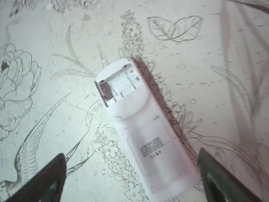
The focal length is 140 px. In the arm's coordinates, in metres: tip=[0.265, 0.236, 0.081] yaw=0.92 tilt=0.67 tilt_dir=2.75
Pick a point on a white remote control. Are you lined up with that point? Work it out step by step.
White remote control: pixel (142, 124)
Going straight down, the gripper lands at: (141, 141)
Offset right in the picture: about 0.002 m
Offset up in the picture: about 0.017 m
Picture right, in the arm's axes = (cos(yaw), sin(yaw)) = (cos(0.92), sin(0.92)) = (0.606, 0.796)
Picture up, in the arm's axes = (-sin(yaw), cos(yaw)) = (-0.796, 0.606)
Move = offset right * picture right + offset up * picture up = 0.002 * (0.606, 0.796) + 0.017 * (-0.796, 0.606) = (-0.012, 0.012) m
Target = tip + move = (0.265, 0.236) + (-0.012, 0.012) = (0.253, 0.248) m
Distance to move = sqrt((-0.012)^2 + 0.012^2) = 0.017 m
Lined up (within 0.02 m)? 0.017 < 0.02, so yes
